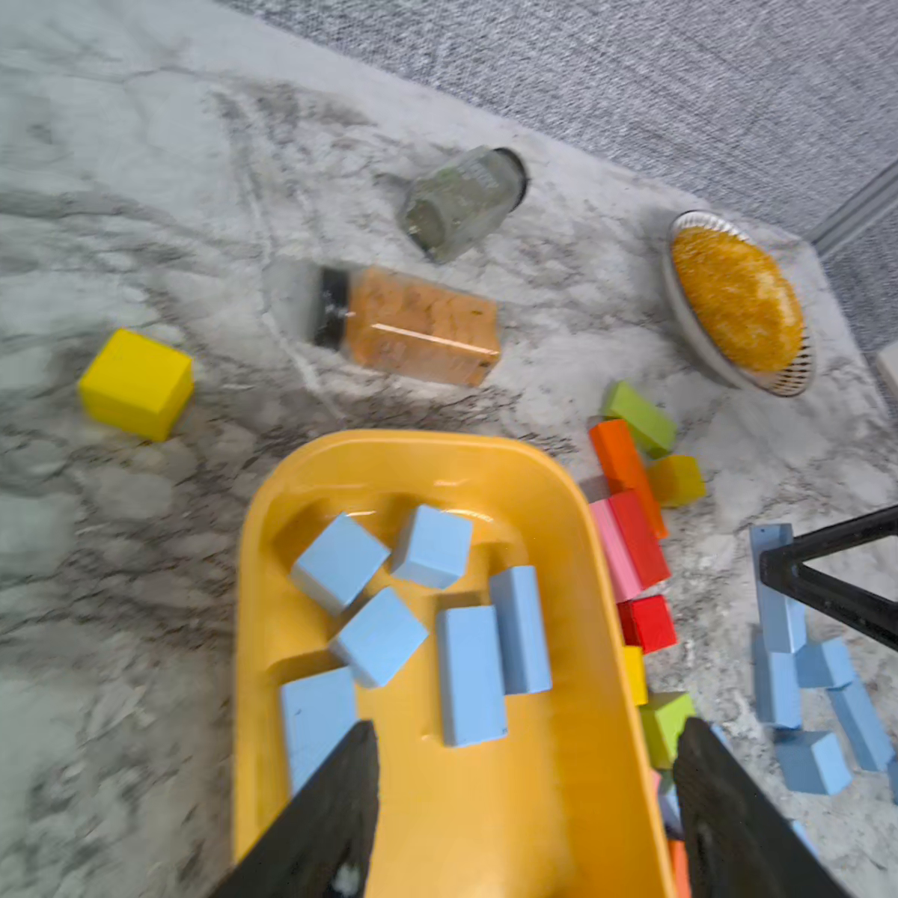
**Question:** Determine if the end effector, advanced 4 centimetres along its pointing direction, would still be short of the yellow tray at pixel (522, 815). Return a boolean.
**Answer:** True

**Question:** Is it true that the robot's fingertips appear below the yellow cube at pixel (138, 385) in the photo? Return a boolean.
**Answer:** True.

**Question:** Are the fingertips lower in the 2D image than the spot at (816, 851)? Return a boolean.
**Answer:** False.

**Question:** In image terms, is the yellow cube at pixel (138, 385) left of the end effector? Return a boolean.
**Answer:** True

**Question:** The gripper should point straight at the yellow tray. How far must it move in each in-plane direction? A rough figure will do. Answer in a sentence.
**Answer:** Lining the jaws up with the yellow tray requires a translation of 0 centimetres right and 17 centimetres down.

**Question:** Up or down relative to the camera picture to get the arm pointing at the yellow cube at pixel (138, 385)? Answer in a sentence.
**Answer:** To line up on the yellow cube at pixel (138, 385), the camera view shows the gripper should go up.

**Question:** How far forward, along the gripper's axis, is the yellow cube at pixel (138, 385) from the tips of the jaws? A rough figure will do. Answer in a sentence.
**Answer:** Depth-wise, along the approach, the yellow cube at pixel (138, 385) lies in front of the fingers by 14 centimetres.

